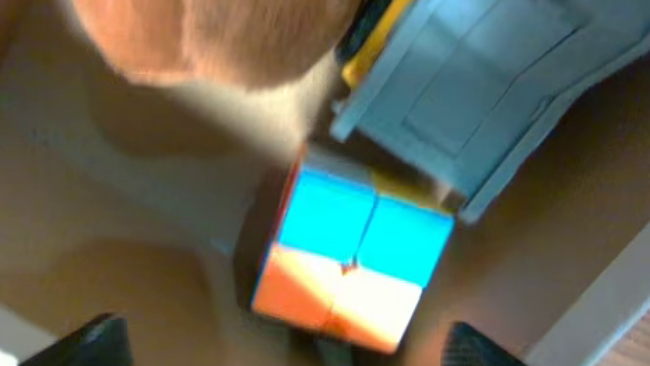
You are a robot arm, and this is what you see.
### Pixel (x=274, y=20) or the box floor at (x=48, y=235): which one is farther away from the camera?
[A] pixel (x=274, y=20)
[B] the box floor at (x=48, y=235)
[B] the box floor at (x=48, y=235)

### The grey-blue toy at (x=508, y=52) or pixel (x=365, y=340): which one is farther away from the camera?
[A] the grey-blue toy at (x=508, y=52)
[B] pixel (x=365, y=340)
[B] pixel (x=365, y=340)

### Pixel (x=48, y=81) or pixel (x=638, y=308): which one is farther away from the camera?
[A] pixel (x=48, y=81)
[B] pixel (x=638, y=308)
[A] pixel (x=48, y=81)

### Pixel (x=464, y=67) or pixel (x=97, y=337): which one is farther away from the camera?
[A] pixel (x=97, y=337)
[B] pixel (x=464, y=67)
[B] pixel (x=464, y=67)

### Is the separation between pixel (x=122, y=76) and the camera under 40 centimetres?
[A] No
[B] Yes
[B] Yes

